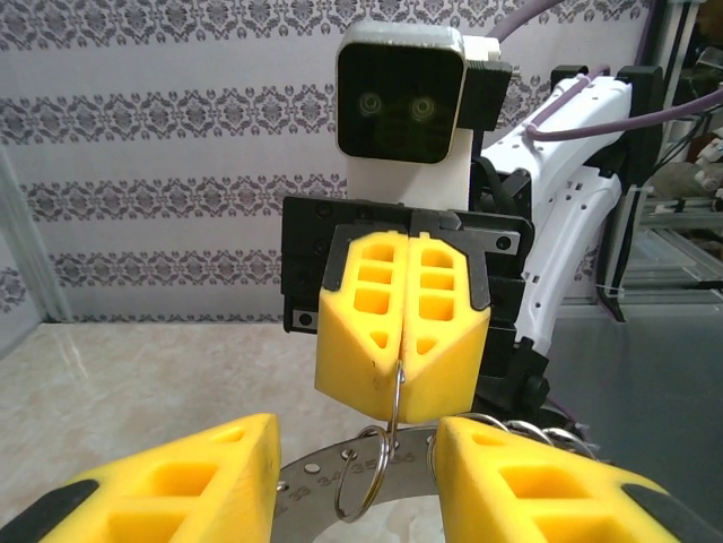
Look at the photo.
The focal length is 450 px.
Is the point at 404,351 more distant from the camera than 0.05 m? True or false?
True.
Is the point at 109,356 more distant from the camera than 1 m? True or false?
False.
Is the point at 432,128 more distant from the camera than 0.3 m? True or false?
False.
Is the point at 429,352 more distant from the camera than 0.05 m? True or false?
True.
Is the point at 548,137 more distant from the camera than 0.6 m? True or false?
False.
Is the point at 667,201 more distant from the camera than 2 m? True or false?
False.
